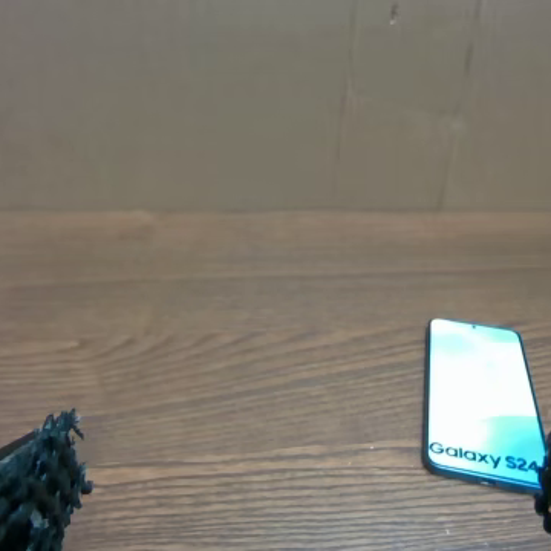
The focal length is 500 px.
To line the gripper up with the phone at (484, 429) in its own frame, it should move 10.7 cm to the right and 15.4 cm down.
